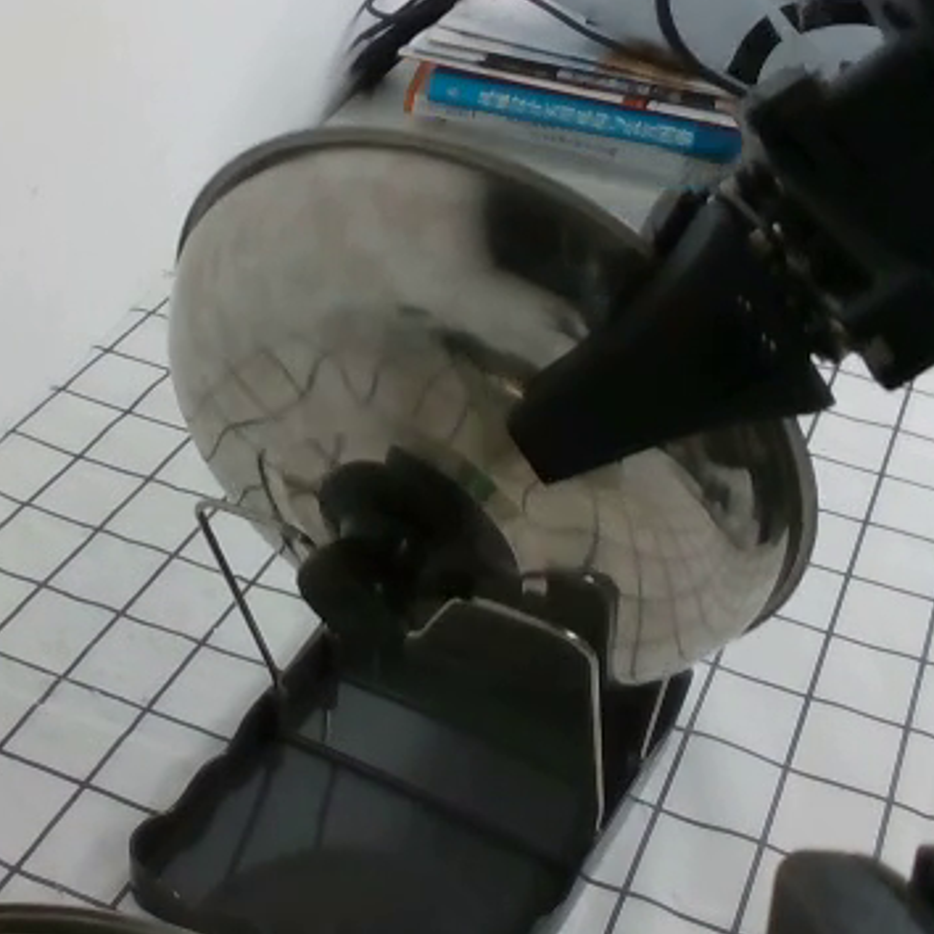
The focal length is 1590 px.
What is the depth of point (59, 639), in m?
0.707
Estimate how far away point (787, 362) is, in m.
0.375
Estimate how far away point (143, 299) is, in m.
0.938
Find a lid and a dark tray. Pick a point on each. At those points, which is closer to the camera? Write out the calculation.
Lid: at (378, 280), depth ≈ 43.5 cm
Dark tray: at (391, 832), depth ≈ 62.4 cm
Depths: 43.5 < 62.4
Answer: lid
